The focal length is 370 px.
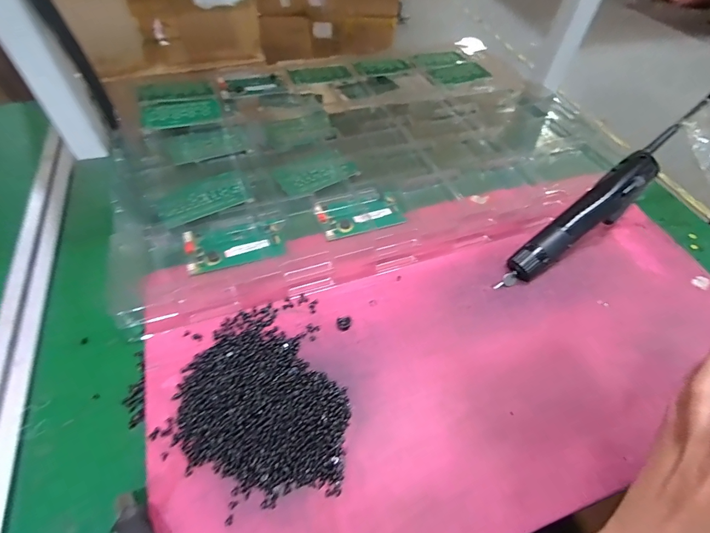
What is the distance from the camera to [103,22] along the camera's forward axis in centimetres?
78.7

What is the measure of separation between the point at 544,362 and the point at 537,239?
13.2 cm

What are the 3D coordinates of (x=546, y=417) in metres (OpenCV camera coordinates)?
(0.172, 0.136, 0.335)

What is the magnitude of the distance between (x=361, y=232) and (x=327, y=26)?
2.062 m

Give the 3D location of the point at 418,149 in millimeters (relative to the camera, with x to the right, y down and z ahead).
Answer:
(87, -160, 512)

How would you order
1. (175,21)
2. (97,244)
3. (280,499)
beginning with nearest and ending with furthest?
(280,499), (97,244), (175,21)

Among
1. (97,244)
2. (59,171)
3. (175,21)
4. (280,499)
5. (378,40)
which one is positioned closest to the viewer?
(280,499)

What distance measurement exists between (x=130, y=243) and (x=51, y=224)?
0.457 ft

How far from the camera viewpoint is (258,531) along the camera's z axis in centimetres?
27.5

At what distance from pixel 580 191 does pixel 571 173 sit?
93mm

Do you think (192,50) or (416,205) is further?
(192,50)

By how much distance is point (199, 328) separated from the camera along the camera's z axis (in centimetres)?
36.6

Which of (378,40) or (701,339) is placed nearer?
(701,339)

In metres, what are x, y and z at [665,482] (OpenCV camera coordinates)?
(0.185, 0.129, 0.222)

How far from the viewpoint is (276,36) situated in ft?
6.578

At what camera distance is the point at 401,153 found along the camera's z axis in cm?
52.2

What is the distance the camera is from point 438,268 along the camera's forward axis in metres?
0.426

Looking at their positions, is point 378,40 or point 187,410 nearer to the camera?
point 187,410

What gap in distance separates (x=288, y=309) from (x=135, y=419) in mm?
161

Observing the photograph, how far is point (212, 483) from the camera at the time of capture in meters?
0.287

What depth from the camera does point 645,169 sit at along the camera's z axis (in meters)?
0.415

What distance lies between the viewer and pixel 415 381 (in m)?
0.346

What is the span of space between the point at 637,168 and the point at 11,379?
660mm
